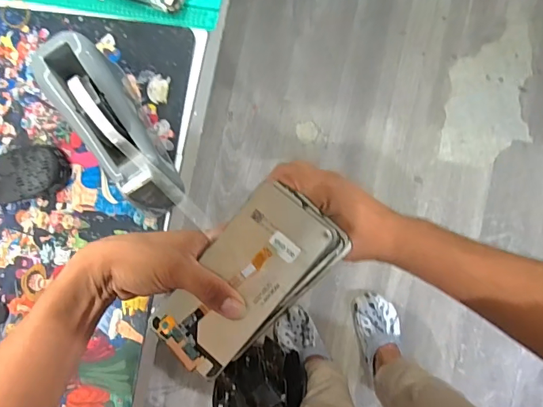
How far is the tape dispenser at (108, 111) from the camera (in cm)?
50.9
